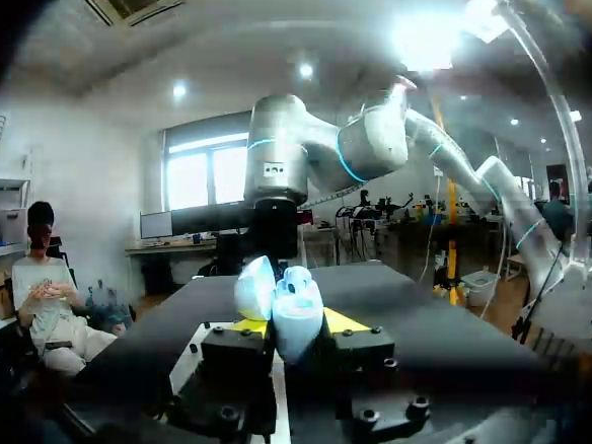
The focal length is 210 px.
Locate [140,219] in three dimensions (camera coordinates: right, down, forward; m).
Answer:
(-2.116, -0.055, 2.346)

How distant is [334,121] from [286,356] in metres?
3.115

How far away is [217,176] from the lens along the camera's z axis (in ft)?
9.303

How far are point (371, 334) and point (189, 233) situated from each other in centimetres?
267.9

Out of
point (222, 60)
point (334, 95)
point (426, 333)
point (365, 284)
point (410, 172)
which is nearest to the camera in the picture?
point (426, 333)

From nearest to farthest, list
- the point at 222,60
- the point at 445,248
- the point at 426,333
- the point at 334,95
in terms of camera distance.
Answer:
the point at 426,333
the point at 445,248
the point at 222,60
the point at 334,95

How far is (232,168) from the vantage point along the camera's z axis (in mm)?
2842

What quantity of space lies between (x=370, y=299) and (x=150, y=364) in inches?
17.36

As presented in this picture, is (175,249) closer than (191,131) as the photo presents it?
Yes

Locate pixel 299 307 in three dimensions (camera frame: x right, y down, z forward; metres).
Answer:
(0.002, 0.042, 0.098)

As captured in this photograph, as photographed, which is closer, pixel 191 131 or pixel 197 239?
pixel 197 239

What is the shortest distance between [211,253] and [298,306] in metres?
2.626

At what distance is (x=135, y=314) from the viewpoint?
1.635 metres

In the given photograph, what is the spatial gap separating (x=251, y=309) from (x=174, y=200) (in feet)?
10.719

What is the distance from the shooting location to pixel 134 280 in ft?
6.958

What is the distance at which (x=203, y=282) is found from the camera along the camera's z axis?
657mm

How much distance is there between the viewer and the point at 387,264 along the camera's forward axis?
157.3 centimetres

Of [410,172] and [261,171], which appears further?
[410,172]

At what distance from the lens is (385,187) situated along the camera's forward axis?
2711 millimetres

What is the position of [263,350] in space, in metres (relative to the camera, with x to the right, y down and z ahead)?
(-0.012, 0.048, 0.069)

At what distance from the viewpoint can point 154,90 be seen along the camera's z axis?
1.713 metres

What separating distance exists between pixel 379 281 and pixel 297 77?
242.0 cm

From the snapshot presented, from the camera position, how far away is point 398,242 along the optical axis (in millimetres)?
1414
